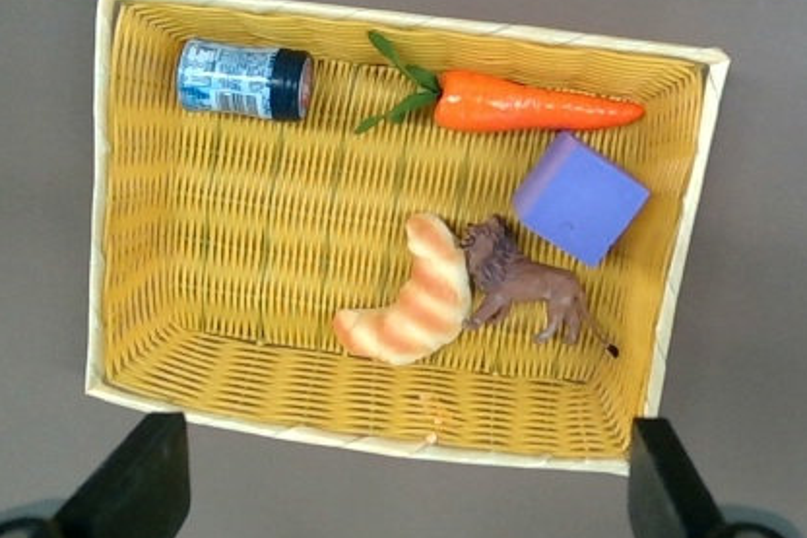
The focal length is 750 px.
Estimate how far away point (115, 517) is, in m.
0.118
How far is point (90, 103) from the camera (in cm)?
53.7
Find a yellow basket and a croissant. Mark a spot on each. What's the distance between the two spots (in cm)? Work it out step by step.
Yellow basket: pixel (239, 226), depth ≈ 54.6 cm
Croissant: pixel (398, 333), depth ≈ 52.3 cm
Offset in the image plane ≈ 13.8 cm
Depth offset = 54.6 - 52.3 = 2.3 cm
Straight-line distance = √(offset in the image plane² + depth offset²) = √(13.8² + 2.3²) = 14.0 cm
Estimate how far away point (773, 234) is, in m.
0.541
